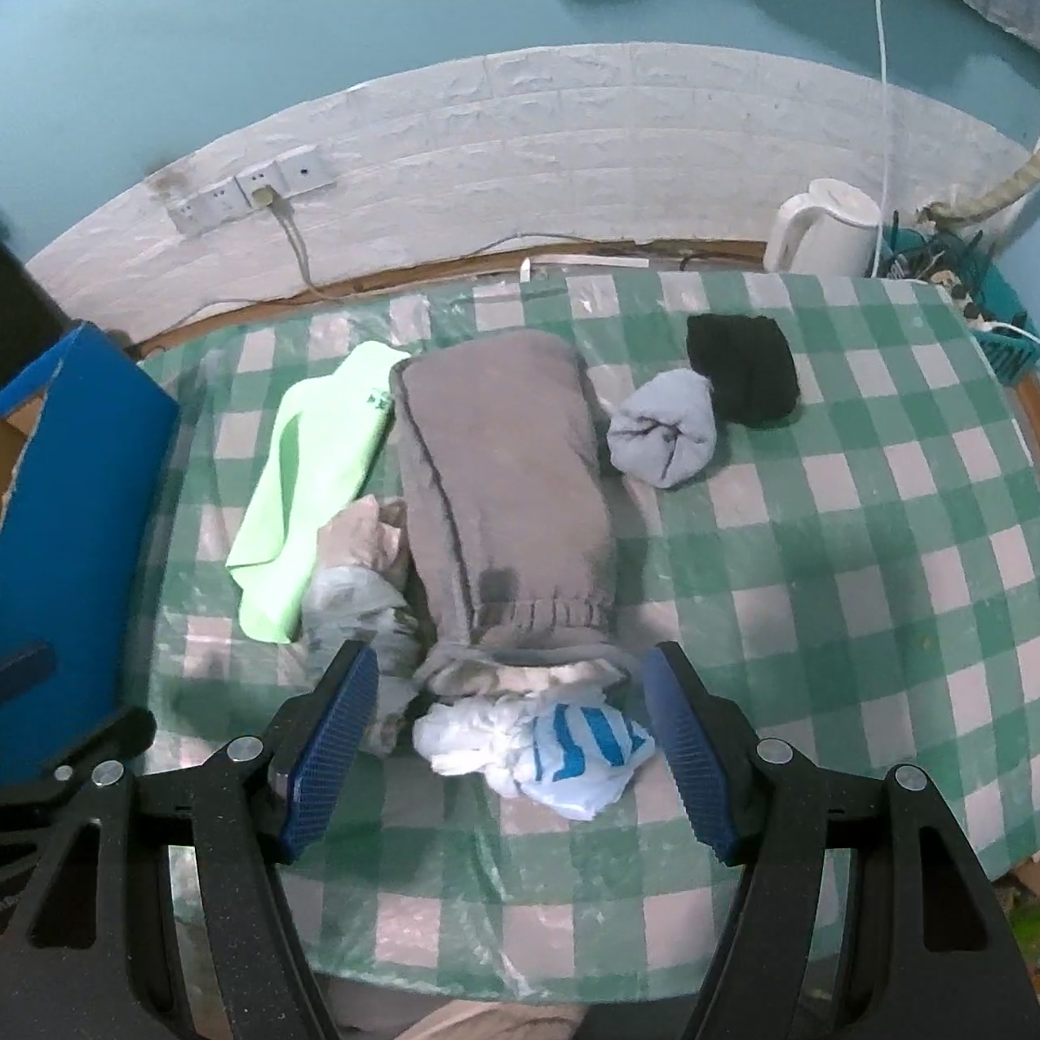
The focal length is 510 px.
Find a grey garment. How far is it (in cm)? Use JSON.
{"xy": [662, 431], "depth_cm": 24.0}
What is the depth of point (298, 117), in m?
0.53
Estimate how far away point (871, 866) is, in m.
0.05
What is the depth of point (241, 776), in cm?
6.5
